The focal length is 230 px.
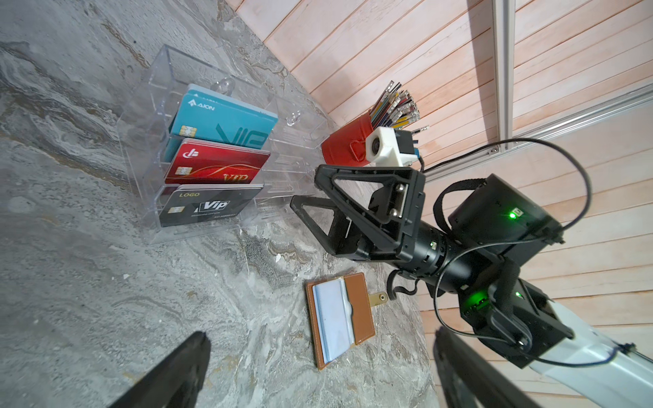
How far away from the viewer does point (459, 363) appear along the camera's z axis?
0.248ft

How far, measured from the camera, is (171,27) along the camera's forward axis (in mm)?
270

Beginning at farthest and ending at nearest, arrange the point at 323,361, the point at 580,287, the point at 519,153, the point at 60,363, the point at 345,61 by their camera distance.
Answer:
the point at 519,153
the point at 580,287
the point at 345,61
the point at 323,361
the point at 60,363

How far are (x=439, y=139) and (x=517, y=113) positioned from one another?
209 mm

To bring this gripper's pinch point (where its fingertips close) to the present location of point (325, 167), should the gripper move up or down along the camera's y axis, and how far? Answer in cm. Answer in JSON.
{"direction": "up", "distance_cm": 8.3}

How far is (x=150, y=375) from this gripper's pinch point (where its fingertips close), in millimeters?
57

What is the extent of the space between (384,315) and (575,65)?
2.415 ft

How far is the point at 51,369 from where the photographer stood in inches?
5.27

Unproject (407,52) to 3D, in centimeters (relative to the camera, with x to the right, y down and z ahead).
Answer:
(19.7, -32.9, 51.0)

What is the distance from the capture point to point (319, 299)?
331mm

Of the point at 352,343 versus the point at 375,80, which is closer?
the point at 352,343

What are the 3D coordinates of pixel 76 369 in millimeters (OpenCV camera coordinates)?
(-151, 92, 141)

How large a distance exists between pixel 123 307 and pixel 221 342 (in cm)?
8.6

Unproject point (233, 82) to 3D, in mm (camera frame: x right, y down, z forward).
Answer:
(-123, -172, 327)

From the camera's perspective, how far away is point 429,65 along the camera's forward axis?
540 mm

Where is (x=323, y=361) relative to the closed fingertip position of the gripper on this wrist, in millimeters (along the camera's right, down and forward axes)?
(6, 137, 212)

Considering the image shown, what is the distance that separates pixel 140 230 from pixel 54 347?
82 millimetres

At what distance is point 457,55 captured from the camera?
52.6 cm

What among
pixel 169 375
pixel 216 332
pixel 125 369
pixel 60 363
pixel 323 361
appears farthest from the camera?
pixel 323 361

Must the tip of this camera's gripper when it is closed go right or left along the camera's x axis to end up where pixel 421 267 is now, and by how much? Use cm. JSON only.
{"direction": "right", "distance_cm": 10.5}

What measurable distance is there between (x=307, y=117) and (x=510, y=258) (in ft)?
1.322

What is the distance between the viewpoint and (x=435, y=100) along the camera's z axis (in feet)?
2.060

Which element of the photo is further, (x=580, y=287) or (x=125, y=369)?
(x=580, y=287)

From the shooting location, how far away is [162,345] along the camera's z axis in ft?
0.588

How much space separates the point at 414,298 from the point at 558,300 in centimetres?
36.8

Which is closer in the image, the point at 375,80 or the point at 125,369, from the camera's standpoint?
the point at 125,369

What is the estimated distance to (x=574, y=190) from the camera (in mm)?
658
